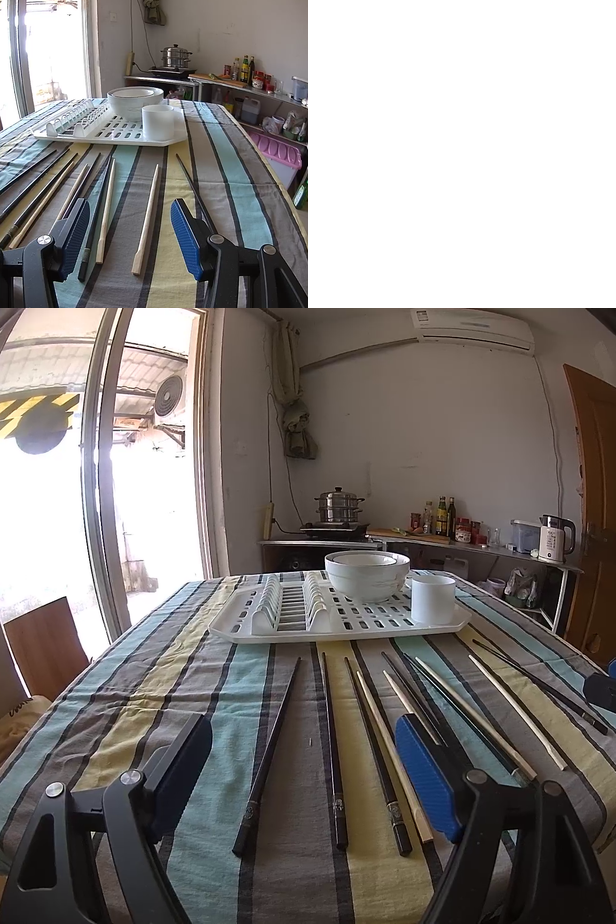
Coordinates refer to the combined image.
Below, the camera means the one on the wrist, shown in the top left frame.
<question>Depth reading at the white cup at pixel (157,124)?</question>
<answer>1.2 ft</answer>
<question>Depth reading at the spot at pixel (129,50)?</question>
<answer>5.2 ft</answer>
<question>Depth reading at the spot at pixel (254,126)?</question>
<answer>4.8 ft</answer>
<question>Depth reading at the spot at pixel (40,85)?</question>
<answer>8.6 ft</answer>
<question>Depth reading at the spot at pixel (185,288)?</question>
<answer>0.5 ft</answer>
